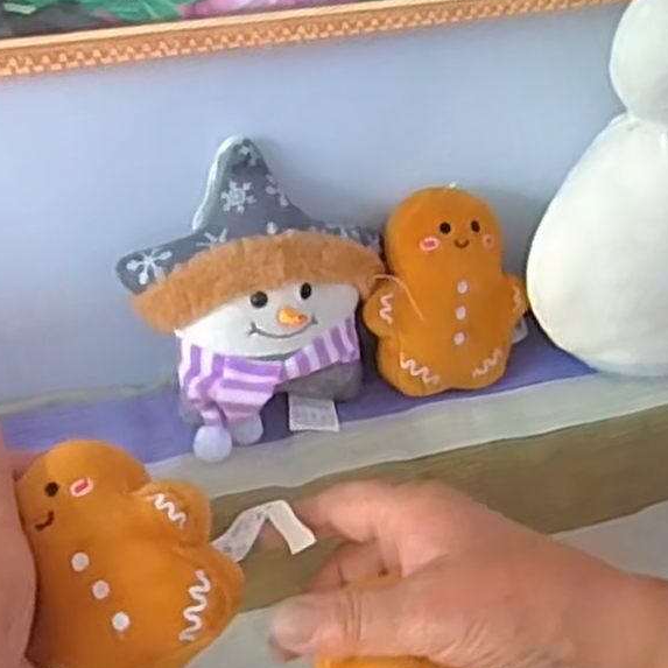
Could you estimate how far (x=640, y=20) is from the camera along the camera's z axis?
1.340 feet

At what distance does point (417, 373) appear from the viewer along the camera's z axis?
0.466 meters

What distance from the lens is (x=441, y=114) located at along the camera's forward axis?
47.7 cm

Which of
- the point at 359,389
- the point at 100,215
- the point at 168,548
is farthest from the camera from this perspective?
the point at 359,389

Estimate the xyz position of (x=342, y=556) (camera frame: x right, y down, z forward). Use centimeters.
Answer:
(0.4, 9.6, 39.5)

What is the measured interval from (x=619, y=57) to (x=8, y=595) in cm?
33.4

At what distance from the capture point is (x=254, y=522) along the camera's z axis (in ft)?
1.240

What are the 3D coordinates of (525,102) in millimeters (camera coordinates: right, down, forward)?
(98, -117, 477)

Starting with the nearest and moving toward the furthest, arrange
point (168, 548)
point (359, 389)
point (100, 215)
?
1. point (168, 548)
2. point (100, 215)
3. point (359, 389)

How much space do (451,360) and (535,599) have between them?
177 millimetres

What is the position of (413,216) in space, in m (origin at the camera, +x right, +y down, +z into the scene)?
(0.040, -0.057, 0.462)

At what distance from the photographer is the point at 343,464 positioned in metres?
0.453

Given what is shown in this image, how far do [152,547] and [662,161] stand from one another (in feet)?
0.942

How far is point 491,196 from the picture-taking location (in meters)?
0.506

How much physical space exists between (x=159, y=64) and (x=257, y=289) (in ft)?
0.339

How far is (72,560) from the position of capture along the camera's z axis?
0.335m

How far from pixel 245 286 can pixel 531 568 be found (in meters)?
0.182

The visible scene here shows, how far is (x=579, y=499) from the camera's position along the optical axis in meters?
0.484

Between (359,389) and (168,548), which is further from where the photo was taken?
(359,389)

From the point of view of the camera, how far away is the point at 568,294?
1.511ft

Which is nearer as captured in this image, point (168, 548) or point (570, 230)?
point (168, 548)

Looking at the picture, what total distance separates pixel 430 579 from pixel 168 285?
0.182 meters
